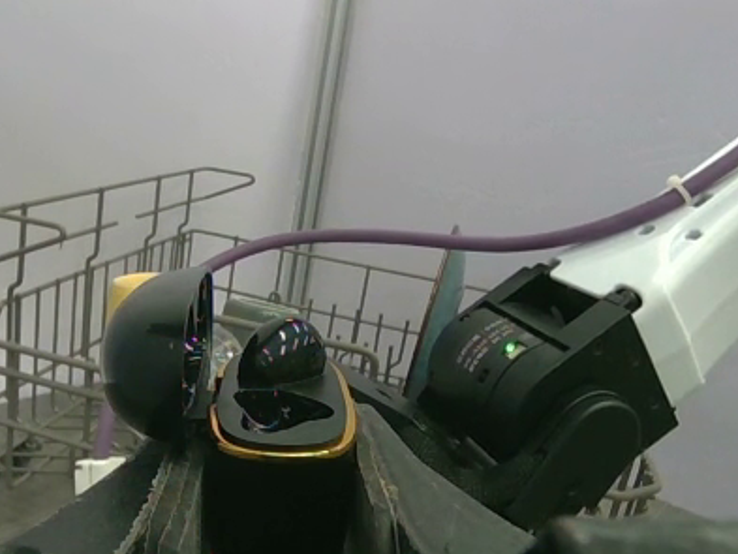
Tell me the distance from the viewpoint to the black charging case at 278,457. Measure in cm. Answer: 10.7 centimetres.
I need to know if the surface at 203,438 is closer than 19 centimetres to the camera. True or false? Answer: True.
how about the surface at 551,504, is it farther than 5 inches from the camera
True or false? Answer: True.
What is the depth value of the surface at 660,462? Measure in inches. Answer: The camera is 32.7 inches from the surface at 660,462.
